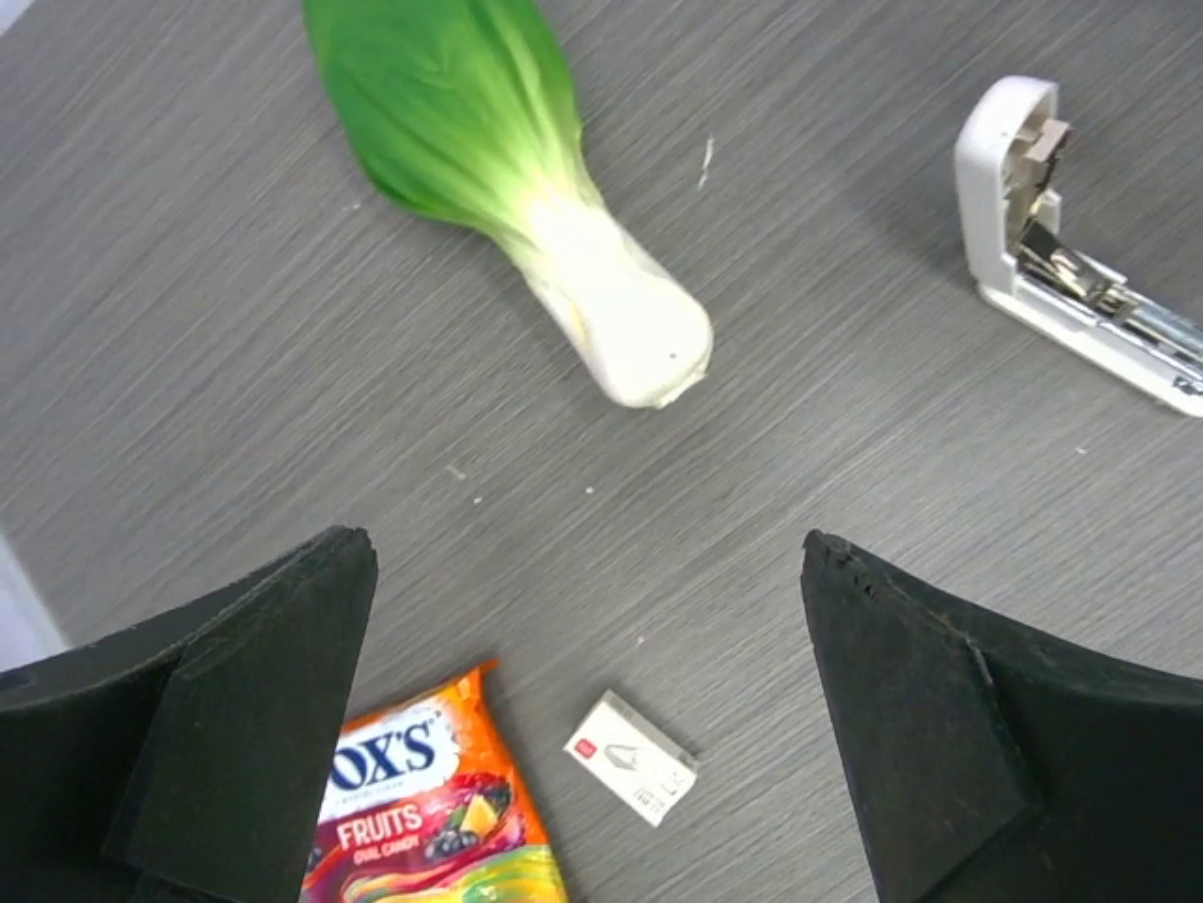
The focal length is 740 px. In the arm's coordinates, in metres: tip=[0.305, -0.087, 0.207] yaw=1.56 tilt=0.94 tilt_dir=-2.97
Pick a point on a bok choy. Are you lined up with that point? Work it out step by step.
Bok choy: pixel (453, 98)
Spot straight below the gripper: (689, 512)
Offset right in the picture ≈ -0.086 m
Offset up in the picture ≈ 0.166 m
Picture right, in the arm's axes = (cos(yaw), sin(yaw)) = (cos(1.56), sin(1.56)) = (0.011, 1.000)
Picture up, in the arm's axes = (-sin(yaw), cos(yaw)) = (-1.000, 0.011)
Move = offset right × picture right + offset up × picture up = -0.086 × (0.011, 1.000) + 0.166 × (-1.000, 0.011) = (-0.167, -0.084) m
Target = tip + move = (0.305, -0.087) + (-0.167, -0.084) = (0.138, -0.171) m
Distance to move = √((-0.167)² + (-0.084)²) = 0.187 m
Lined up (within 0.02 m)? 0.187 ≥ 0.02, so no
